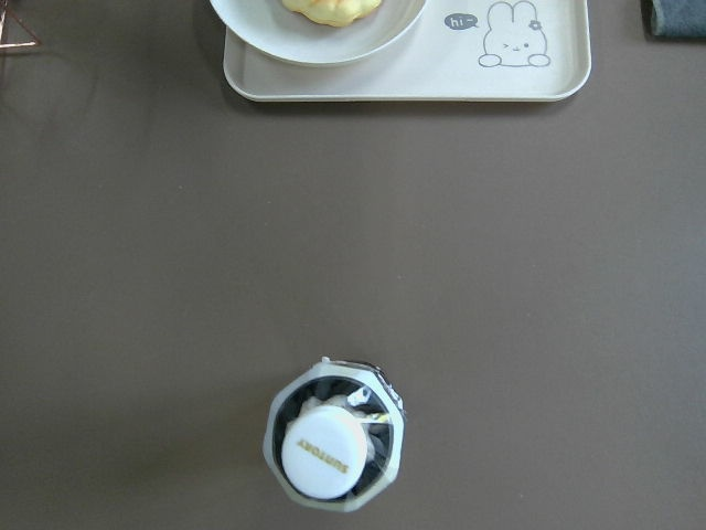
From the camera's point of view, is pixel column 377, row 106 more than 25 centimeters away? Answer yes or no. Yes
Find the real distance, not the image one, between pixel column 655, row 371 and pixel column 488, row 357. Approx. 12.4 centimeters
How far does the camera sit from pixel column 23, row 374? Approx. 40.3 centimeters
